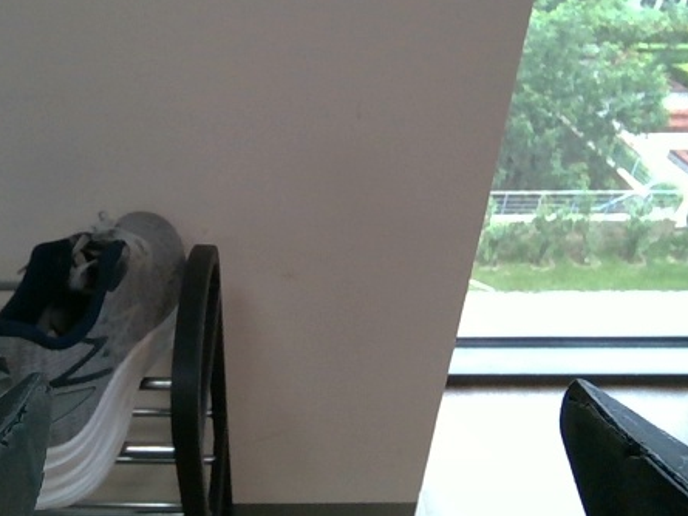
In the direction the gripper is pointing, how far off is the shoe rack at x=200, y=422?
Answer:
Approx. 22.2 centimetres.
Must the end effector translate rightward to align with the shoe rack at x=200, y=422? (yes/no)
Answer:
No.
